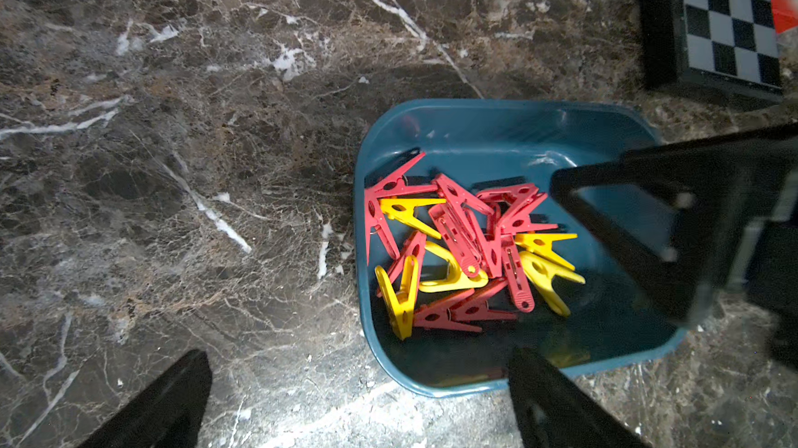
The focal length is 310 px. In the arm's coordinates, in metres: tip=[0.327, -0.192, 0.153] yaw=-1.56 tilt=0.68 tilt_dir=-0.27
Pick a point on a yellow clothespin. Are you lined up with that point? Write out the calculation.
Yellow clothespin: at (540, 270)
Spot straight below the gripper: (314, 295)
Error right in the image ≈ 0.184 m
Error up in the image ≈ 0.015 m
Image right, in the arm's axes = (cos(yaw), sin(yaw)) = (cos(-1.56), sin(-1.56)) = (0.011, -1.000)
Image up, in the arm's axes = (-sin(yaw), cos(yaw)) = (1.000, 0.011)
Move = error right × image right + error up × image up = 0.184 × (0.011, -1.000) + 0.015 × (1.000, 0.011) = (0.017, -0.184) m
New position = tip + move = (0.327, -0.192) + (0.017, -0.184) = (0.344, -0.376) m
Distance to move = √(0.017² + (-0.184)²) = 0.185 m
Lined up (within 0.02 m)? 0.185 ≥ 0.02, so no
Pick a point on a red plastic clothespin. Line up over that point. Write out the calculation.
Red plastic clothespin: at (452, 230)
Spot straight below the gripper: (314, 295)
Error right in the image ≈ 0.105 m
Error up in the image ≈ 0.045 m
Image right, in the arm's axes = (cos(yaw), sin(yaw)) = (cos(-1.56), sin(-1.56)) = (0.011, -1.000)
Image up, in the arm's axes = (-sin(yaw), cos(yaw)) = (1.000, 0.011)
Move = error right × image right + error up × image up = 0.105 × (0.011, -1.000) + 0.045 × (1.000, 0.011) = (0.046, -0.105) m
New position = tip + move = (0.327, -0.192) + (0.046, -0.105) = (0.373, -0.297) m
Distance to move = √(0.046² + (-0.105)²) = 0.115 m
Lined up before the move (within 0.02 m)? 0.115 ≥ 0.02, so no
